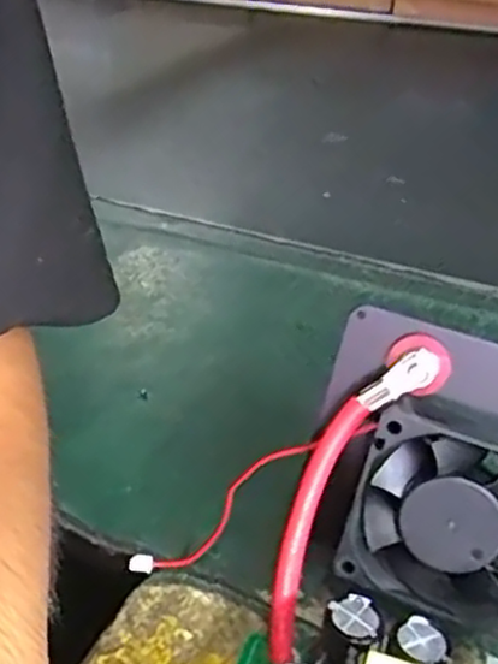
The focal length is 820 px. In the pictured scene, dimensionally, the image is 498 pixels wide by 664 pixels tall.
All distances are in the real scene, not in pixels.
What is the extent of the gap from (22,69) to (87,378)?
199mm

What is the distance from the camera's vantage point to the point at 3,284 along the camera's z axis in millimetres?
260

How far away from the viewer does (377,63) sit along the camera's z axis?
130.5 centimetres

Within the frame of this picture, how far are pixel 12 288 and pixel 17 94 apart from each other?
6.3cm

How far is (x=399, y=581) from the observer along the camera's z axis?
273mm

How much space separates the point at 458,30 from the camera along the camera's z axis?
120.0 cm

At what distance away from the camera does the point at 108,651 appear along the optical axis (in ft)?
0.908

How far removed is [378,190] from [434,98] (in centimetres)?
19.6

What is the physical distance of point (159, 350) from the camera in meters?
0.439

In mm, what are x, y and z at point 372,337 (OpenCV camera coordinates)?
(40, 2, 280)

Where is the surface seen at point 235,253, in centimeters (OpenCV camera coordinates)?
(-1.0, -5.2, 54.4)

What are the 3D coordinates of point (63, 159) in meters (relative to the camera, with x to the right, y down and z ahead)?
(-0.061, -0.056, 0.263)

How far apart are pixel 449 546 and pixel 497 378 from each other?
56 millimetres

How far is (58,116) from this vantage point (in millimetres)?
256

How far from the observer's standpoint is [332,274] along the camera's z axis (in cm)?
51.8

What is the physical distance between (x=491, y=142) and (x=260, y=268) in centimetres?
88.7

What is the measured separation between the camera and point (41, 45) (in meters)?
0.237

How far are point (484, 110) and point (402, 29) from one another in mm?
174
